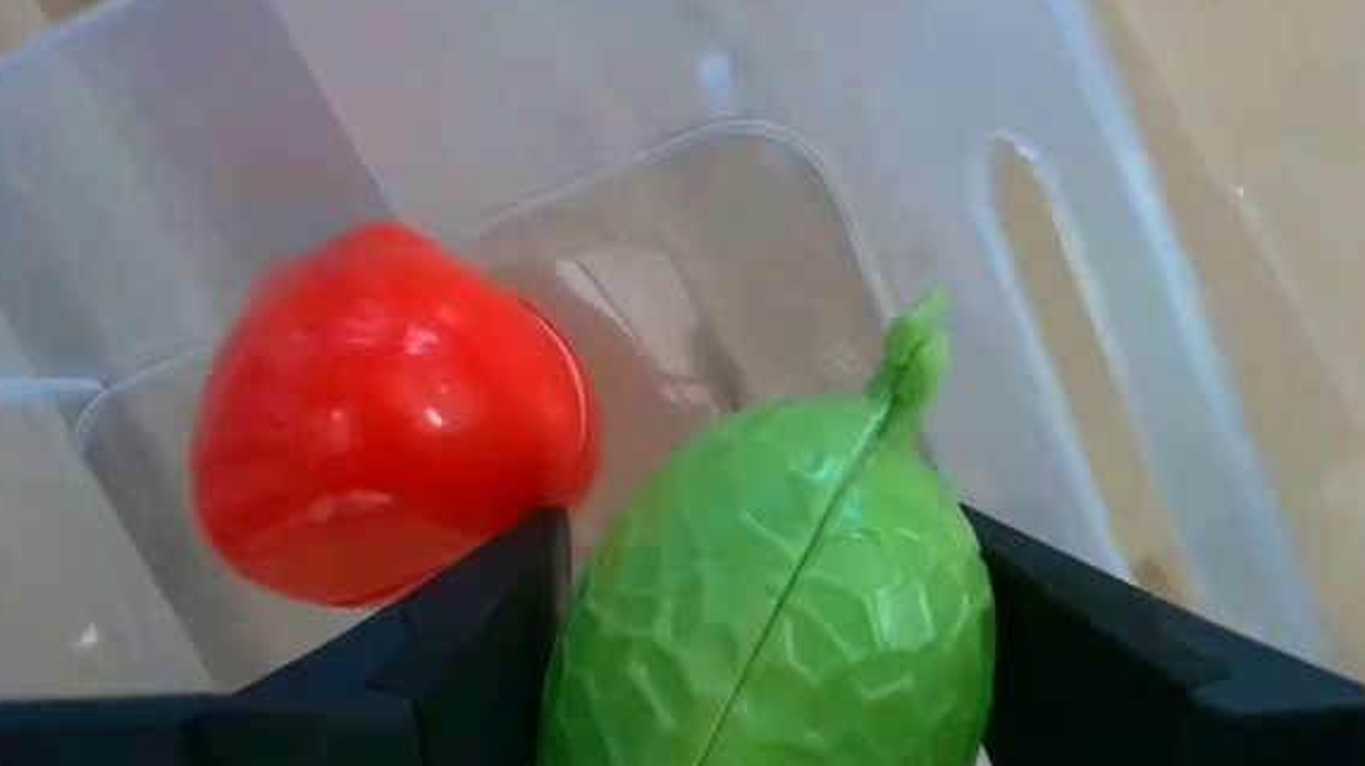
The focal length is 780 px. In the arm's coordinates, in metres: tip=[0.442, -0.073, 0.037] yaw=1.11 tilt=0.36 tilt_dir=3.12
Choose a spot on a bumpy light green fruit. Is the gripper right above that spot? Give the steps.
Bumpy light green fruit: at (767, 597)
Going straight down, the gripper lands at: (754, 540)
Offset right in the picture ≈ 0.003 m
Offset up in the picture ≈ 0.003 m
Picture right, in the arm's axes = (cos(yaw), sin(yaw)) = (cos(1.11), sin(1.11)) = (0.445, 0.896)
Picture up, in the arm's axes = (-sin(yaw), cos(yaw)) = (-0.896, 0.445)
Move = offset right × picture right + offset up × picture up = 0.003 × (0.445, 0.896) + 0.003 × (-0.896, 0.445) = (-0.001, 0.004) m
Goal = tip + move = (0.442, -0.073) + (-0.001, 0.004) = (0.441, -0.069) m
Distance to move = √((-0.001)² + 0.004²) = 0.004 m
Lined up (within 0.02 m)? 0.004 < 0.02, so yes
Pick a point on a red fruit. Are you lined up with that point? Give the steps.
Red fruit: at (387, 416)
Going straight down, the gripper lands at: (754, 540)
Offset right in the picture ≈ -0.051 m
Offset up in the picture ≈ 0.017 m
Picture right, in the arm's axes = (cos(yaw), sin(yaw)) = (cos(1.11), sin(1.11)) = (0.445, 0.896)
Picture up, in the arm's axes = (-sin(yaw), cos(yaw)) = (-0.896, 0.445)
Move = offset right × picture right + offset up × picture up = -0.051 × (0.445, 0.896) + 0.017 × (-0.896, 0.445) = (-0.038, -0.038) m
Goal = tip + move = (0.442, -0.073) + (-0.038, -0.038) = (0.404, -0.111) m
Distance to move = √((-0.038)² + (-0.038)²) = 0.054 m
Lined up (within 0.02 m)? 0.054 ≥ 0.02, so no
